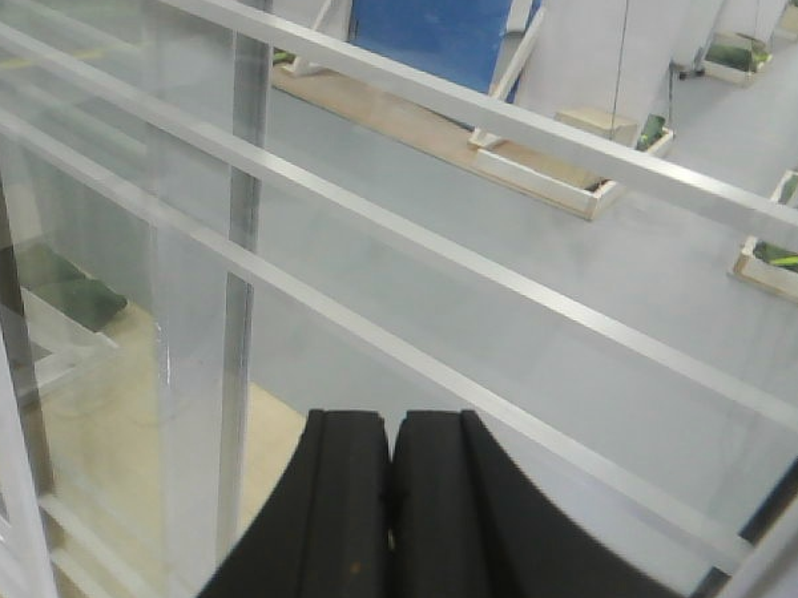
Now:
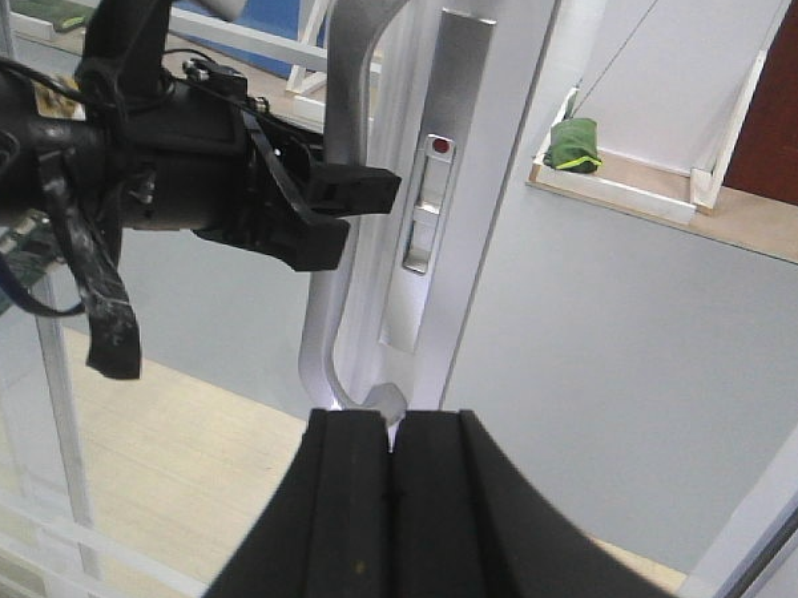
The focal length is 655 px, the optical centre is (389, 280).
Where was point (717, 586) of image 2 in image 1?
out of view
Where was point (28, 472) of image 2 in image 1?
[181, 582]
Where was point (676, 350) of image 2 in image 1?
out of view
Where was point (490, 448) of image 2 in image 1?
on the gripper
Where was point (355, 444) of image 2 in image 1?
on the gripper
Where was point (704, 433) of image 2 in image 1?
out of view
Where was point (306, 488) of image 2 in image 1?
on the gripper
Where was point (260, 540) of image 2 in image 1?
on the gripper
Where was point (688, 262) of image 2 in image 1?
out of view
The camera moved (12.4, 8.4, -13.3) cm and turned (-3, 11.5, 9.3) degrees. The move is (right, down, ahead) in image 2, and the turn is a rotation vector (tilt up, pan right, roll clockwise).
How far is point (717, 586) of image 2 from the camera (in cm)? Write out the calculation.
Match in image 1: out of view, so can't triangulate
Depth by eye ≈ 43.3 cm
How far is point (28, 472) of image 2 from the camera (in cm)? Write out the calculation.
Match in image 1: (181, 582)
Lens distortion: small
Corrected for the turn = (181, 582) rotated by (3, -11.5, -9.3) degrees = (86, 606)
Parallax in y = 606 − 472 = 134 px
Pixels from centre = 606 − 280 = 326 px
Depth = (focal length × move down − pixels from centre × move ahead) ÷ parallax = (655 × 8.4 − 326 × (-13.3)) ÷ 134 = (5502 − (-4335.8)) ÷ 134 = 9837.8 ÷ 134 = 73.4 cm
